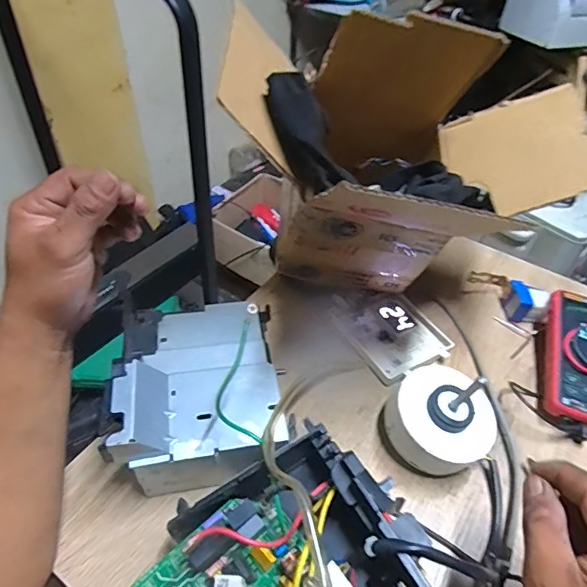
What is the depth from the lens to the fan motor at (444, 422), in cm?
41.6
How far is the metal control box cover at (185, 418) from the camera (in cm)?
44.0
